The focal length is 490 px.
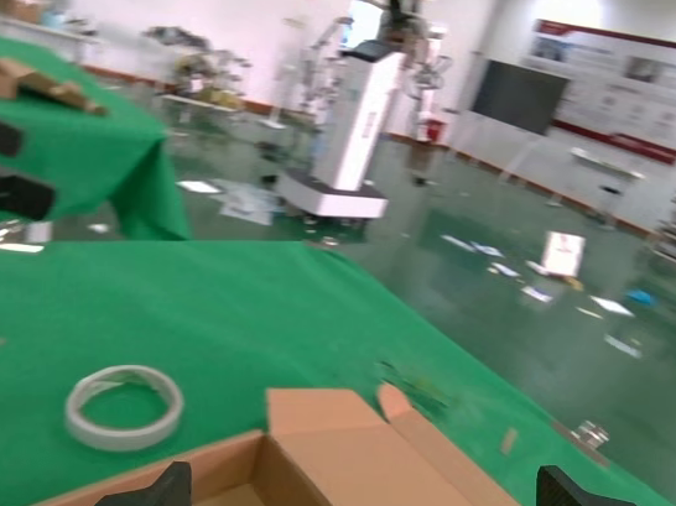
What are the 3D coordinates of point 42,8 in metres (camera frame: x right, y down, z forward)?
(-2.691, -2.234, 4.435)

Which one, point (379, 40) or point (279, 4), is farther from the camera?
point (279, 4)

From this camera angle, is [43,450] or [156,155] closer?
[43,450]

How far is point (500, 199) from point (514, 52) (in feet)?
7.12

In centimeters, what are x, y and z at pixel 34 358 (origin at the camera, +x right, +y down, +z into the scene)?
(-28.0, 9.7, 43.9)

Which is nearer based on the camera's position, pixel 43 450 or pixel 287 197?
pixel 43 450

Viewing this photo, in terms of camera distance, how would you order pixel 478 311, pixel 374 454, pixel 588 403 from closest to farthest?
pixel 374 454, pixel 588 403, pixel 478 311

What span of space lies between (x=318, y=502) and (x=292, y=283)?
433 mm

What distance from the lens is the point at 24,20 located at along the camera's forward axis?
4387mm

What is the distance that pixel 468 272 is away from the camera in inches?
131.08

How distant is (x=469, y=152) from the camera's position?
265.01 inches

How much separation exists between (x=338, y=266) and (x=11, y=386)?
1.802 ft

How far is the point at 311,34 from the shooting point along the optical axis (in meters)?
5.78

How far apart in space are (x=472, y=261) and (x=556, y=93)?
352.7 cm

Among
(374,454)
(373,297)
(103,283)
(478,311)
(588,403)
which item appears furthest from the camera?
(478,311)

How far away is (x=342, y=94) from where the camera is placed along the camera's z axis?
297.3 cm

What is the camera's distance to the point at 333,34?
224.55 inches

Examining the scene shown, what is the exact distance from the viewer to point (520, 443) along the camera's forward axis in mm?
550

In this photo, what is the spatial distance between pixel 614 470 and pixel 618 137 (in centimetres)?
614.9

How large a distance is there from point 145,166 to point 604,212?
583.0 centimetres

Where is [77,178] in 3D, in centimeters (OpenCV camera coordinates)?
(-63.4, -18.0, 117.5)

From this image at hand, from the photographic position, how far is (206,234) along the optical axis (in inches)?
101.01

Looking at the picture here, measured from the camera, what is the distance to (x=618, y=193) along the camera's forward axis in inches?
222.59
